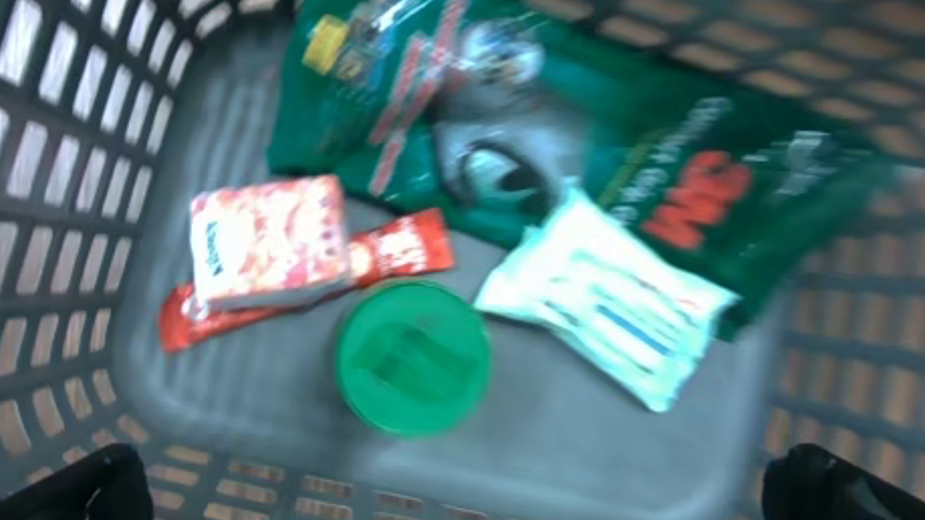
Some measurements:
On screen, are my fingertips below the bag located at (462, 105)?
Yes.

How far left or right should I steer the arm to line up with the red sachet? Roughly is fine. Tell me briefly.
Just about 32 mm left.

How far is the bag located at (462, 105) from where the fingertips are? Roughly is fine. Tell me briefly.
229 mm away.

